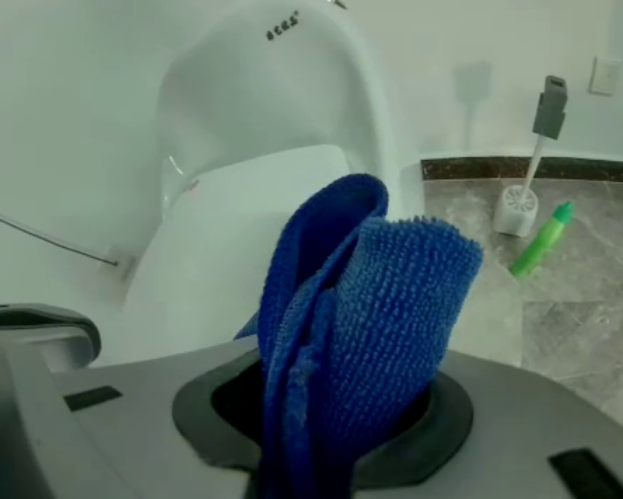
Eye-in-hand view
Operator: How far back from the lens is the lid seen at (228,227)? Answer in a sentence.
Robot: The distance from the camera to the lid seen at (228,227) is 8.7 inches.
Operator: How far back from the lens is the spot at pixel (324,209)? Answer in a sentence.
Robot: The distance from the camera to the spot at pixel (324,209) is 3.4 inches.
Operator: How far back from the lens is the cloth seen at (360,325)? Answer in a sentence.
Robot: The distance from the camera to the cloth seen at (360,325) is 2.0 inches.
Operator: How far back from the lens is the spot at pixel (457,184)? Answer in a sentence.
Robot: The distance from the camera to the spot at pixel (457,184) is 22.7 inches.
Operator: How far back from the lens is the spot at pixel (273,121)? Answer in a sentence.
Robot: The distance from the camera to the spot at pixel (273,121) is 9.9 inches.
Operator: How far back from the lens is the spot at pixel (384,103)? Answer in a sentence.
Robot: The distance from the camera to the spot at pixel (384,103) is 5.7 inches.
